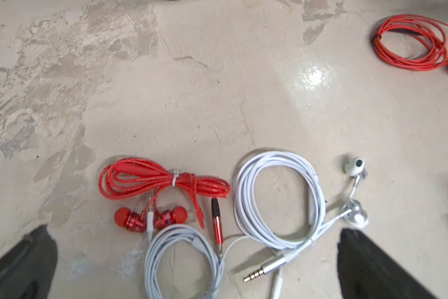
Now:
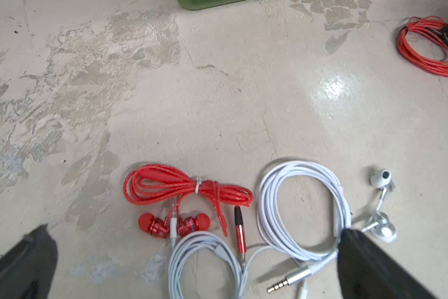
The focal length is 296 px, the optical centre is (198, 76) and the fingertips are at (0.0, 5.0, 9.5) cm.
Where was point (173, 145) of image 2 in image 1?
[150, 138]
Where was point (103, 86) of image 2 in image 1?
[78, 79]
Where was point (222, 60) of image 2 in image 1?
[200, 51]
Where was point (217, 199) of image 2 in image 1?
[194, 191]
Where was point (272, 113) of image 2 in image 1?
[250, 105]
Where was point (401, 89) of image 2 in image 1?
[375, 79]
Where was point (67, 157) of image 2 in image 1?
[40, 152]
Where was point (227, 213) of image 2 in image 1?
[204, 205]
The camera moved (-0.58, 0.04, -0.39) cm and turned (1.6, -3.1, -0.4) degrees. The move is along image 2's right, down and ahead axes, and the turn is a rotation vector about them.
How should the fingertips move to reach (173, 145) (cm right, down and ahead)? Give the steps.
In image 1: (150, 138)
Lens distortion: small
Corrected for the turn = (150, 138) rotated by (-1.6, 3.1, 0.4) degrees = (166, 146)
Disparity in x = 166 − 173 = -7 px, too small to triangulate
Estimated depth ≈ 25.0 cm
Right of the camera ≈ -2.1 cm
Down from the camera ≈ 5.5 cm
Offset = (right, down, depth) − fingertips = (-2.1, 5.5, 25.0) − (0.0, 5.0, 9.5) = (-2.1, 0.5, 15.5) cm
If I closed now, would that point be between the fingertips? no
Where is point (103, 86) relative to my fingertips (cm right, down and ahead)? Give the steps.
In image 1: (78, 79)
Lens distortion: small
Corrected for the turn = (78, 79) rotated by (-1.6, 3.1, 0.4) degrees = (96, 86)
Disparity in x = 96 − 103 = -7 px, too small to triangulate
Estimated depth ≈ 28.6 cm
Right of the camera = (x − centre x) × depth / focal length = (103 − 198) × 28.6 / 296 = -9.2 cm
Down from the camera = (y − centre y) × depth / focal length = (86 − 76) × 28.6 / 296 = 1.0 cm
Offset = (right, down, depth) − fingertips = (-9.2, 1.0, 28.6) − (0.0, 5.0, 9.5) = (-9.2, -4.0, 19.1) cm
If I closed now, would that point be between the fingertips? no
